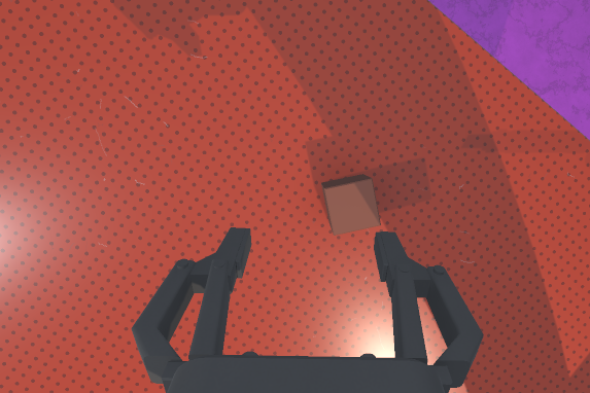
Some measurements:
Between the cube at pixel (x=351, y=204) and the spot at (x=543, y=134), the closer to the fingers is the cube at pixel (x=351, y=204).
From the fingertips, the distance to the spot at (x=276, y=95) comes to 154 mm.
